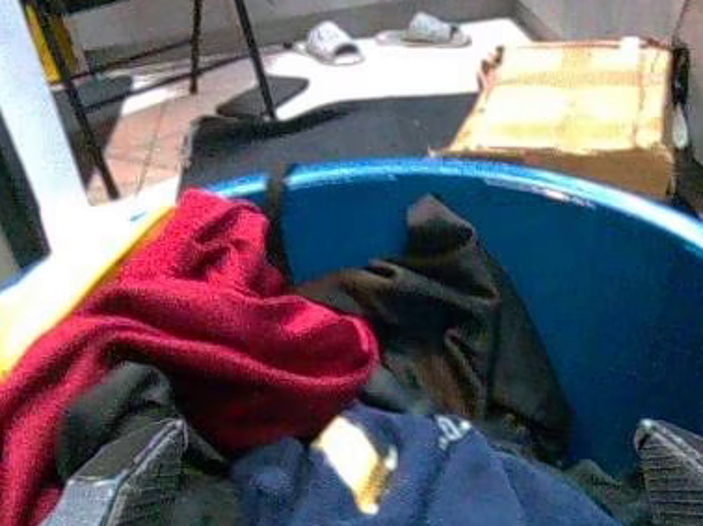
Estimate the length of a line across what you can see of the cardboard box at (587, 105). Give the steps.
Real size ≈ 28.4 cm
Endpoints: (485, 85), (671, 122)
Apparent size = √((671 - 485)² + (122 - 85)²) = 190 px
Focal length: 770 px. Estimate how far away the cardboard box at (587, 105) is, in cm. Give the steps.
Depth = focal length · real size / apparent size = 770 · 28.4 / 190 = 115.1 cm
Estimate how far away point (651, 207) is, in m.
0.289
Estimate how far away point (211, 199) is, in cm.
28.1
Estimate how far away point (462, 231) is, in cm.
32.1
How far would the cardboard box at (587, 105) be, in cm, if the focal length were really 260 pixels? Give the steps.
Depth = focal length · real size / apparent size = 260 · 28.4 / 190 = 38.9 cm
